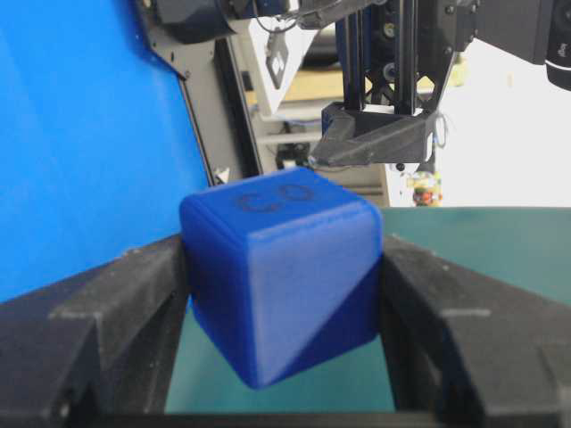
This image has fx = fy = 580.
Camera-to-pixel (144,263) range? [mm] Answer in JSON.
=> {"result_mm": 124}
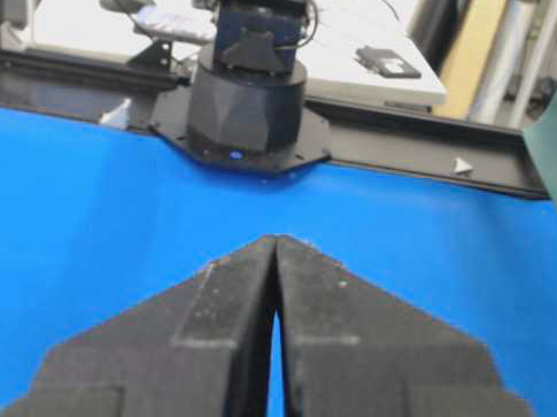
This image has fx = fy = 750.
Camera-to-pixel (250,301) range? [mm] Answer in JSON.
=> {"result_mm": 110}
